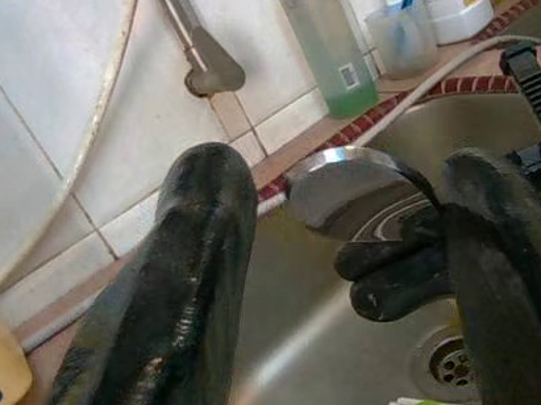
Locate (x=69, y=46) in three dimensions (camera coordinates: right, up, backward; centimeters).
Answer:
(-18.4, 14.4, -48.7)

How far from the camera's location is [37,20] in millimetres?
473

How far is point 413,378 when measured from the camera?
1.446 feet

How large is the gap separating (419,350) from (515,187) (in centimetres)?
41.3

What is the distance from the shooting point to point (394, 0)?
600 millimetres

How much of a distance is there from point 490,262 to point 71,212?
1.575 feet

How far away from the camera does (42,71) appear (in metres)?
0.48

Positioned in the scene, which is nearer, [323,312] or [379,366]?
[379,366]

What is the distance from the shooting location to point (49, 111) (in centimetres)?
48.6

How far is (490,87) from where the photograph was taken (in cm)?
51.0

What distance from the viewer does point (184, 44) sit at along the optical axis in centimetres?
51.5

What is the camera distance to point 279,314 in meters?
0.51

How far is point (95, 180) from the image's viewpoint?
1.681 feet

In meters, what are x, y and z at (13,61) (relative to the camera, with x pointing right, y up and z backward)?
(-0.224, 0.124, -0.468)

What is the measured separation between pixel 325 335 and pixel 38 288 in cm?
26.5

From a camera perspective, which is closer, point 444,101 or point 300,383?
point 300,383

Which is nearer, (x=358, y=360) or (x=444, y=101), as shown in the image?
(x=358, y=360)

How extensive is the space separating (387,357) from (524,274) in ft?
1.40

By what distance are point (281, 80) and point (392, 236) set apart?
0.48 m

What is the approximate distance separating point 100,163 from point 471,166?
46.6 centimetres

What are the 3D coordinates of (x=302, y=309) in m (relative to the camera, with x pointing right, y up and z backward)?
(0.031, -0.102, -0.519)
